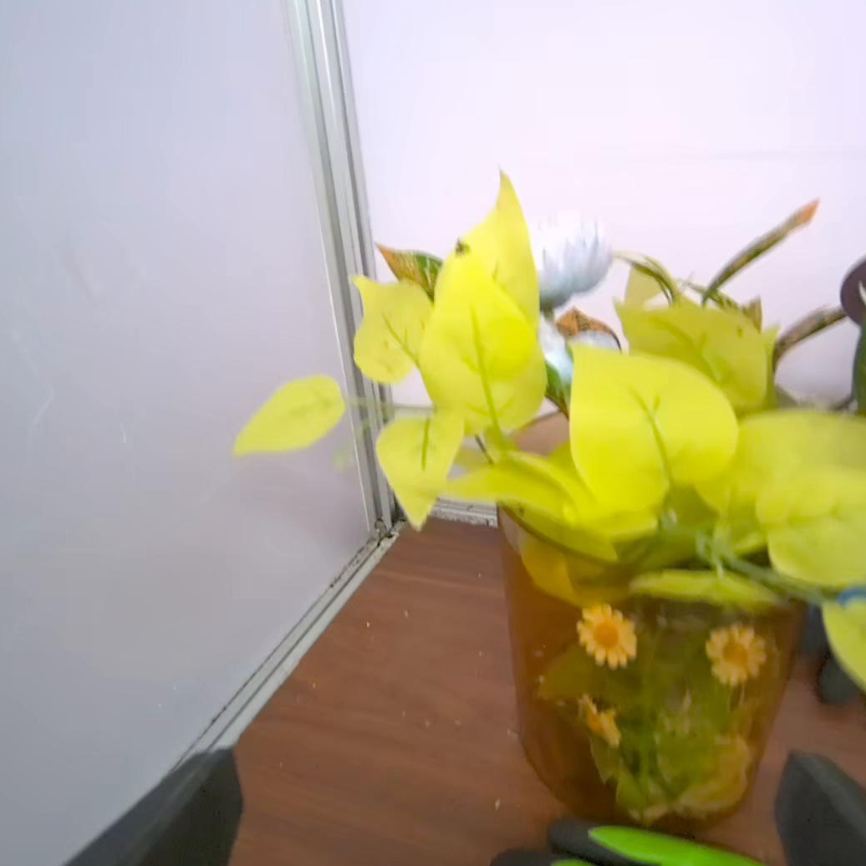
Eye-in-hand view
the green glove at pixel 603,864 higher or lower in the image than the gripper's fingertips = lower
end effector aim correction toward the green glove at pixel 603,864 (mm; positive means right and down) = [52, 201]
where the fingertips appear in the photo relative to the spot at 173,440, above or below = below
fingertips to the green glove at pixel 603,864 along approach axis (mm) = 91
